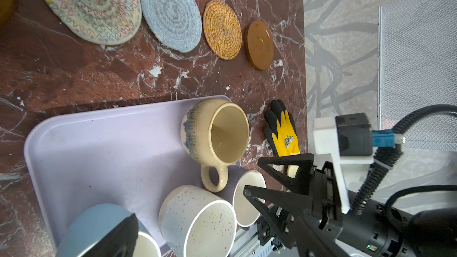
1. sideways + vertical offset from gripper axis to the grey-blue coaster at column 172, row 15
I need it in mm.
left 66 millimeters, then up 119 millimeters
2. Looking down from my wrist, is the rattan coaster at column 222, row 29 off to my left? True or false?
false
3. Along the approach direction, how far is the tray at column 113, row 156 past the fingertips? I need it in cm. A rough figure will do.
13 centimeters
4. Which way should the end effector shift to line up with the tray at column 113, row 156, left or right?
left
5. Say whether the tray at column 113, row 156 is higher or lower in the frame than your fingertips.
higher
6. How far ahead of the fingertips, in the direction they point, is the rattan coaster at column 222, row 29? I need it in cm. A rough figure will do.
33 centimeters
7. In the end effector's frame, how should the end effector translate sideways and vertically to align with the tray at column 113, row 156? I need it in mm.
left 136 millimeters, then down 45 millimeters
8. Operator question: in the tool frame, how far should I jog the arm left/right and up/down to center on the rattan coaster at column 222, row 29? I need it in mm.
right 18 millimeters, then up 104 millimeters
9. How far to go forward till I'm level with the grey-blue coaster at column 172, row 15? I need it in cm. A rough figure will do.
26 centimeters
